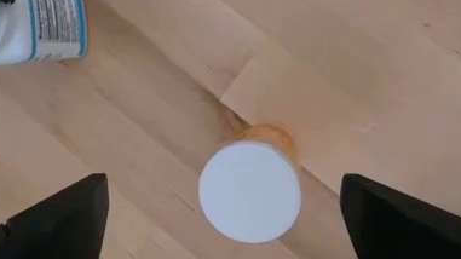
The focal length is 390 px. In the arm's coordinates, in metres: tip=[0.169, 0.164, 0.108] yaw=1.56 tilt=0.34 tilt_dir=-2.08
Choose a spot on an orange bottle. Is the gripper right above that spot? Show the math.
Orange bottle: pixel (252, 189)
Where the gripper would land: (260, 136)
Gap right in the image: about -0.002 m
Gap up in the image: about -0.022 m
Image right, in the arm's axes = (cos(yaw), sin(yaw)) = (cos(1.56), sin(1.56)) = (0.011, 1.000)
Image up, in the arm's axes = (-sin(yaw), cos(yaw)) = (-1.000, 0.011)
Move = gap right * image right + gap up * image up = -0.002 * (0.011, 1.000) + (-0.022) * (-1.000, 0.011) = (0.022, -0.002) m
New position = tip + move = (0.169, 0.164) + (0.022, -0.002) = (0.191, 0.162) m
Distance to move = sqrt(0.022^2 + (-0.002)^2) = 0.022 m
Lined up (within 0.02 m)? 0.022 >= 0.02, so no
